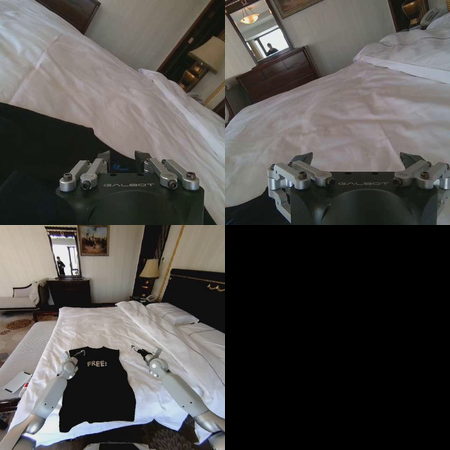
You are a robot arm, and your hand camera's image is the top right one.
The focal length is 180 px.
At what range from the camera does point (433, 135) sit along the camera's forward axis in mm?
370

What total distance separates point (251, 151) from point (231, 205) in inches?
10.32

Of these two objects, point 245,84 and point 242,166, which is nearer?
point 242,166

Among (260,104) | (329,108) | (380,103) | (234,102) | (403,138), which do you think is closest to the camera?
(403,138)

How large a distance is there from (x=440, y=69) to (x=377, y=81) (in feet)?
1.012

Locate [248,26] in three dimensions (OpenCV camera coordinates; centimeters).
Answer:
(-142.9, -139.1, 302.3)

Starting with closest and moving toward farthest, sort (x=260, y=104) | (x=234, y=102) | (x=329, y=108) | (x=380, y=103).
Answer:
(x=380, y=103) < (x=329, y=108) < (x=260, y=104) < (x=234, y=102)

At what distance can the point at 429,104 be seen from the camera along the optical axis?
1.497 ft

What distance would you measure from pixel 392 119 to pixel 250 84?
289.5 cm

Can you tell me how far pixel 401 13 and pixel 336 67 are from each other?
140.0 cm

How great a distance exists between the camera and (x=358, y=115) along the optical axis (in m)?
0.611

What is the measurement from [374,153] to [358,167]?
4.9cm

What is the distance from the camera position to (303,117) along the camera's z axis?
78.2 cm

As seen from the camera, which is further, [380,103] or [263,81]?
[263,81]

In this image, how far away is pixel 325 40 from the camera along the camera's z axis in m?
3.218

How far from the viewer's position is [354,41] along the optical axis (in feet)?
10.668

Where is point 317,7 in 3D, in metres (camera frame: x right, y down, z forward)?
(-0.330, -1.718, 3.024)

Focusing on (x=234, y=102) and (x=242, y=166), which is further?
(x=234, y=102)

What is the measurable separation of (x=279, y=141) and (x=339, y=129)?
0.803ft

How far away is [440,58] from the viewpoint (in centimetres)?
56.3

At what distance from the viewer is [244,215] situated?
0.418m

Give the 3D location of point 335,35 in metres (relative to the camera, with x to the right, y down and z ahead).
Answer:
(-0.041, -1.332, 3.198)

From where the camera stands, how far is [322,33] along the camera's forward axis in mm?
3174
